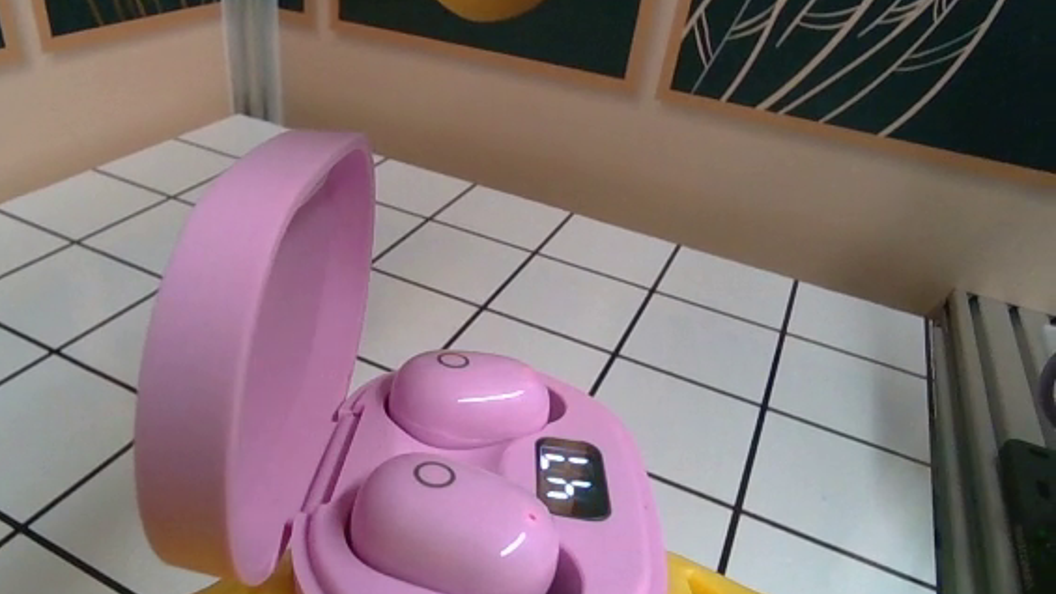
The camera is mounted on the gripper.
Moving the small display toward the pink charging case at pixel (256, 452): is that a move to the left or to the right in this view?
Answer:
left
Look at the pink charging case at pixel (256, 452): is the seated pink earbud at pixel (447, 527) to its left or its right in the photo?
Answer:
right
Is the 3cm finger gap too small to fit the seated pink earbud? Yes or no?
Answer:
No.
